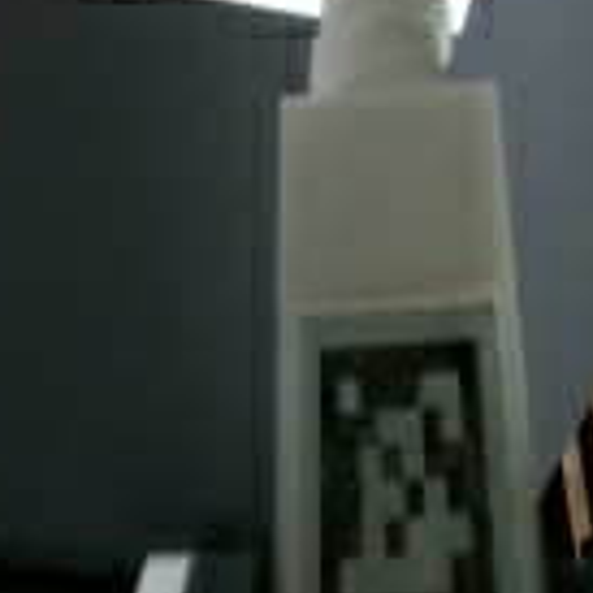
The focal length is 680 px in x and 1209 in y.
**Question:** How far apart are the point at (x=170, y=435) and the point at (x=58, y=426) in real space, point to point?
**Answer:** about 6.0 centimetres

**Question:** The point at (x=106, y=339) is how far from the camera?
**Answer:** about 35.6 centimetres

**Question:** From where this photo was taken, how far away is the point at (x=214, y=287)?
**Answer:** about 33.5 centimetres

**Question:** Report the depth value at the point at (x=93, y=283).
**Answer:** about 33.3 centimetres

**Question:** Compute the depth of the point at (x=170, y=435) in camera coordinates.
**Answer:** about 40.5 centimetres

**Question:** I want to know how far the point at (x=58, y=426) is from the camera.
**Answer:** about 39.8 centimetres

**Question:** Please give distance of the point at (x=2, y=447) from the point at (x=15, y=183).
**Answer:** about 14.0 centimetres

